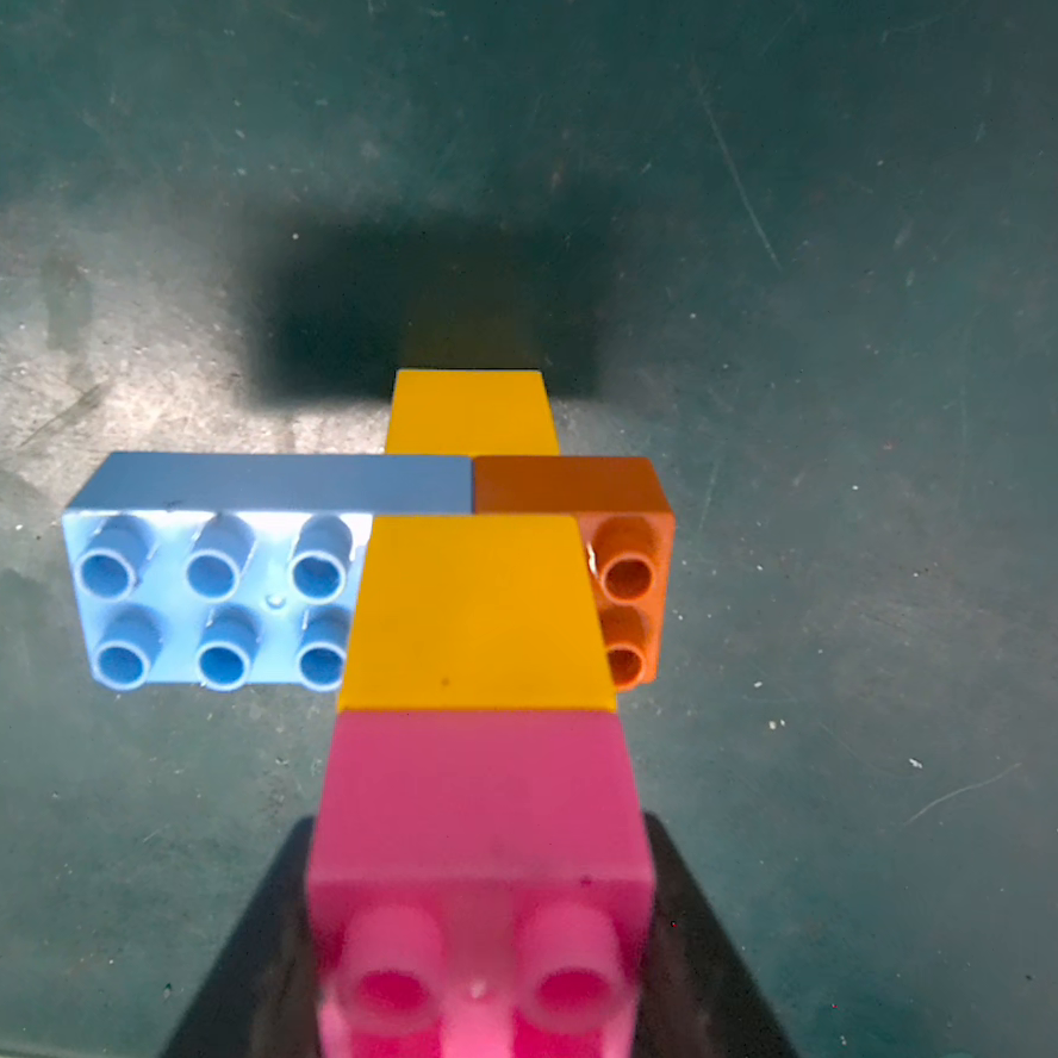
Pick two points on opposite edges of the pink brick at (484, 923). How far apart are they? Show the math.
Physical size ≈ 3.1 cm
Edge pixels: (311, 923), (649, 923)
Apparent size = 649 - 311 = 338 px
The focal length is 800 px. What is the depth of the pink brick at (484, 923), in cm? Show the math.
Depth = focal length · physical size / apparent size = 800 · 3.1 / 338 = 7.3 cm
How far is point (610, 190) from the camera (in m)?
0.164
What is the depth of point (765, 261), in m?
0.170
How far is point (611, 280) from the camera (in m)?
0.171
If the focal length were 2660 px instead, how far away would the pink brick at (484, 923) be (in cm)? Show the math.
Depth = focal length · physical size / apparent size = 2660 · 3.1 / 338 = 24.4 cm
